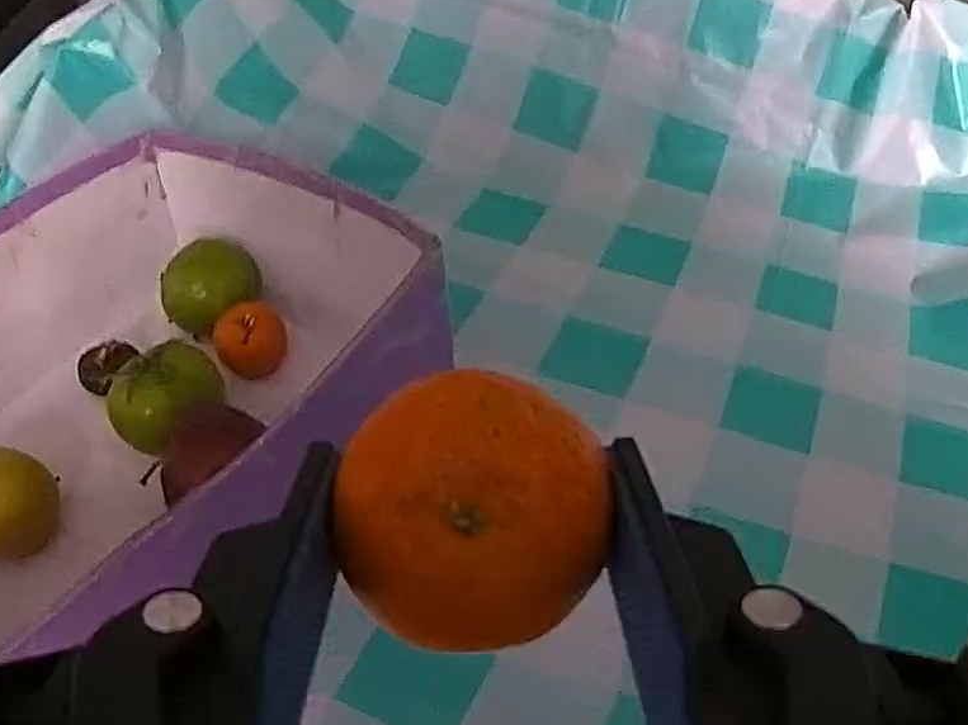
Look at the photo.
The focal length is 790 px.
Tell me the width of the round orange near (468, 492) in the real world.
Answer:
Roughly 3.8 centimeters.
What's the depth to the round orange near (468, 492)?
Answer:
About 9.8 centimeters from the camera.
